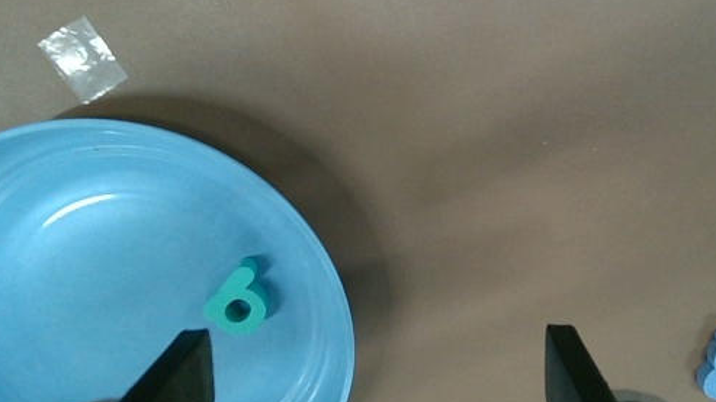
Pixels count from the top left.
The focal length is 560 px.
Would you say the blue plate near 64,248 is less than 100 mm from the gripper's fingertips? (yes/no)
no
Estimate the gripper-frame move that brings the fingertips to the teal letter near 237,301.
left: 71 mm, then down: 25 mm, then forward: 86 mm
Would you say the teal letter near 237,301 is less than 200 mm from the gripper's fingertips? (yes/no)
yes
